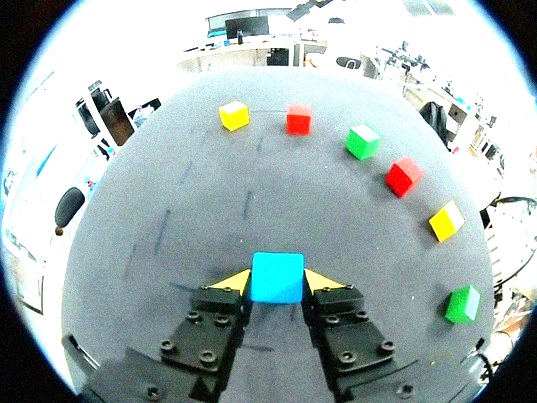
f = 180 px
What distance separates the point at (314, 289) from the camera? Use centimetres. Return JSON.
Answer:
{"value_cm": 8.1}
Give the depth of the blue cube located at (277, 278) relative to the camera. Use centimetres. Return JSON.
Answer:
{"value_cm": 9.9}
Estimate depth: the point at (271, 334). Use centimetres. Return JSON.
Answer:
{"value_cm": 10.4}
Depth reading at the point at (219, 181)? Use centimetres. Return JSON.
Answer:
{"value_cm": 18.1}
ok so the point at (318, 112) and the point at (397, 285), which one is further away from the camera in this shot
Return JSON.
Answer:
{"value": "point at (318, 112)"}
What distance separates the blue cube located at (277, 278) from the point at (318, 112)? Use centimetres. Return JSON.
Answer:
{"value_cm": 26.7}
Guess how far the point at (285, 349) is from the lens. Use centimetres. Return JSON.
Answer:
{"value_cm": 9.7}
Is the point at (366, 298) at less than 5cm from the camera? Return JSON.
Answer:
{"value": false}
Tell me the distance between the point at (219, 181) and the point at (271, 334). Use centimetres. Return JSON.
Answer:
{"value_cm": 15.4}
